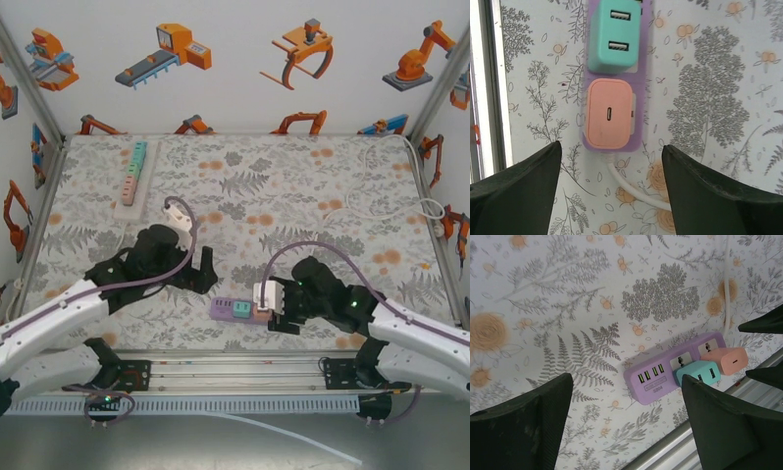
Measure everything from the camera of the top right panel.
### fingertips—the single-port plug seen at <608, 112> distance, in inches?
0.9 inches.

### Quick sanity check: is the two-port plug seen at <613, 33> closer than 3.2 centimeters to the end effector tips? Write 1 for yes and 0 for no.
0

